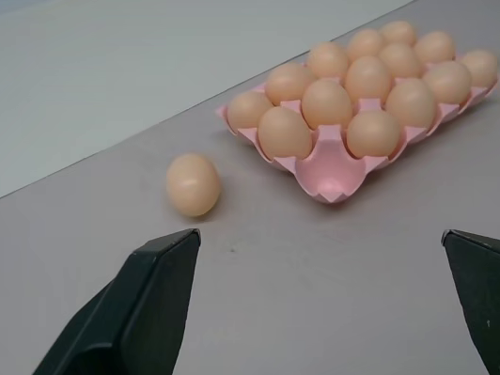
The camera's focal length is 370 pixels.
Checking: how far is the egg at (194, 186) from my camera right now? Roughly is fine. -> 25 centimeters
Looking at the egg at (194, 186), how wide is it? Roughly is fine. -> 4 centimeters
